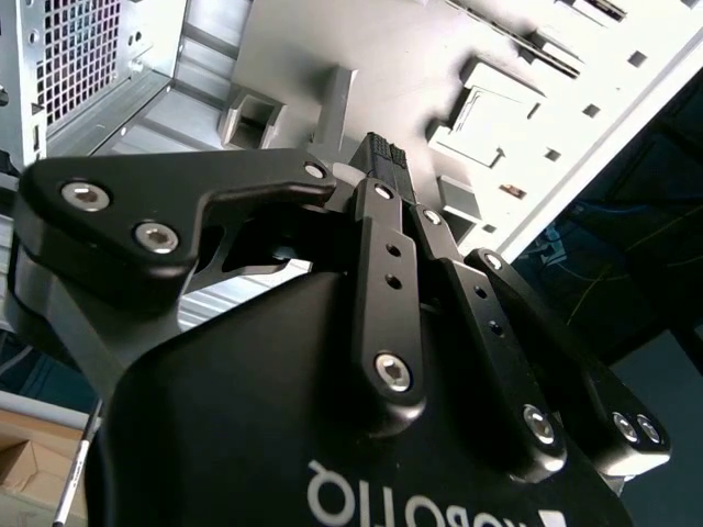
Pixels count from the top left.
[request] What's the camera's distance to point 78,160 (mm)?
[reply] 80 millimetres
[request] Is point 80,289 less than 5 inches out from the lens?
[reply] yep
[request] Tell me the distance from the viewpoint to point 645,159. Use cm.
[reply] 117.1 centimetres
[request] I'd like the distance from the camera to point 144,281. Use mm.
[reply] 70 millimetres
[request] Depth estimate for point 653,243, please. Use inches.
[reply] 53.1 inches
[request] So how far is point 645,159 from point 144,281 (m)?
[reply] 1.413 metres
